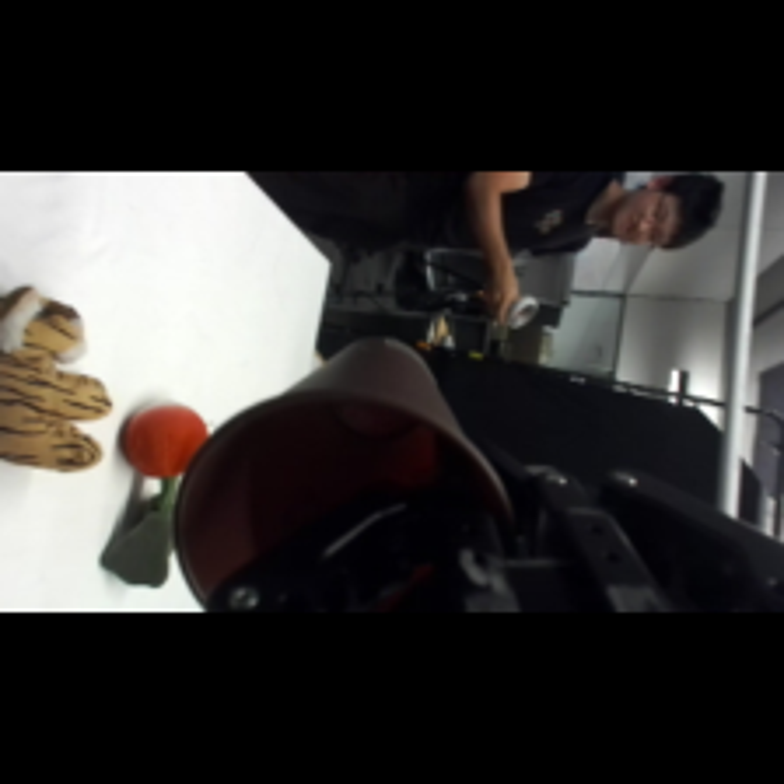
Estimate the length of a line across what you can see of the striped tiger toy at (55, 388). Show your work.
Physical span: about 12.2 cm
Edge pixels: (55, 467), (56, 302)
Span in the image = sqrt((56 - 55)^2 + (467 - 302)^2) = 165 px
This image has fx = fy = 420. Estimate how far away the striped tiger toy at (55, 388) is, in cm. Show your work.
Depth = focal length * physical span / span in the image = 420 * 12.2 / 165 = 31.1 cm
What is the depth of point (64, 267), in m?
0.359
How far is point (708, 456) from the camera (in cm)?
115.7
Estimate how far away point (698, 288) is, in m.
3.662
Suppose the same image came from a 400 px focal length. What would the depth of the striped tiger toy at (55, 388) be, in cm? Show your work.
Depth = focal length * physical span / span in the image = 400 * 12.2 / 165 = 29.6 cm
